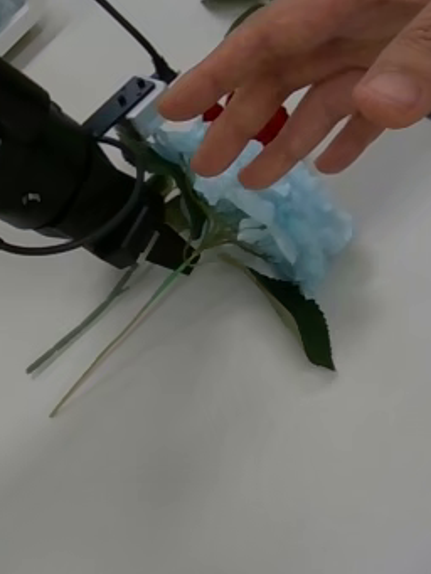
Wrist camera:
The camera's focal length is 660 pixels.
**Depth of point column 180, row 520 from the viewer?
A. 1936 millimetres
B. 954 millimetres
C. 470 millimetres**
C

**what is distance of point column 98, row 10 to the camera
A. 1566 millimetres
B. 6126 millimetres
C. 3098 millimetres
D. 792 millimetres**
D

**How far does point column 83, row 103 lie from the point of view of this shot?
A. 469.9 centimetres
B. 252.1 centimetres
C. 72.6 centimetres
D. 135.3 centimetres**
C

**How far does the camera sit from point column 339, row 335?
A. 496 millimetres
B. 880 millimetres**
A

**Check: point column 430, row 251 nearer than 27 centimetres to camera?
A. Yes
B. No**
B

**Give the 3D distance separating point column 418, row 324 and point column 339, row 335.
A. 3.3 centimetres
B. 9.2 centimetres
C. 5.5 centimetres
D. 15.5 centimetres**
C

